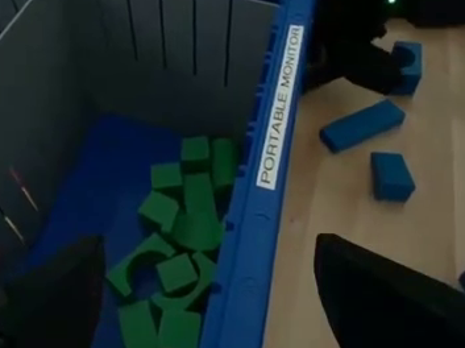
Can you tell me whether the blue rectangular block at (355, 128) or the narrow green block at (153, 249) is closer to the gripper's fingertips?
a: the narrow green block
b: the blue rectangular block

a

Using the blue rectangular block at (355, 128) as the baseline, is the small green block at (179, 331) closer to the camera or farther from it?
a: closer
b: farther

a

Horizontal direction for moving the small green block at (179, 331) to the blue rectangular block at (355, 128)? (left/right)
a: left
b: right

b

